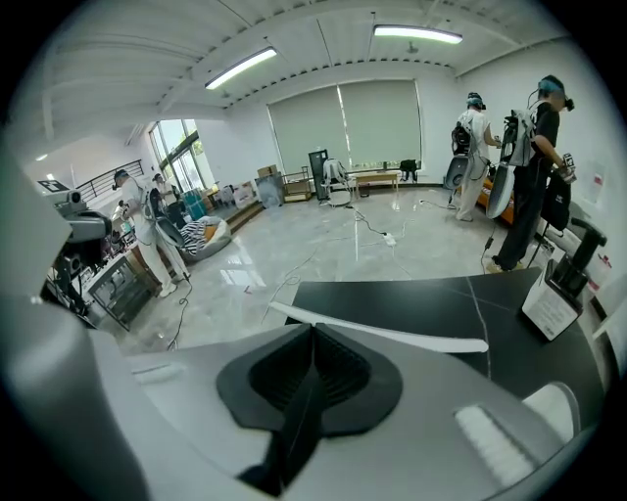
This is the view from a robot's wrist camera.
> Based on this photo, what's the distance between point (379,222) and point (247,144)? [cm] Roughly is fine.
Roughly 408 centimetres.
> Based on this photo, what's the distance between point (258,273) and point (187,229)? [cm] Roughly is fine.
Roughly 179 centimetres.
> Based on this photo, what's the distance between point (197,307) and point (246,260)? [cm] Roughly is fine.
Roughly 84 centimetres.
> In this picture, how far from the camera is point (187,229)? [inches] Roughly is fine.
Roughly 85 inches.
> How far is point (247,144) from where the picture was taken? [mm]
Roughly 3451 millimetres.
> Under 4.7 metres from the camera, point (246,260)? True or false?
True.
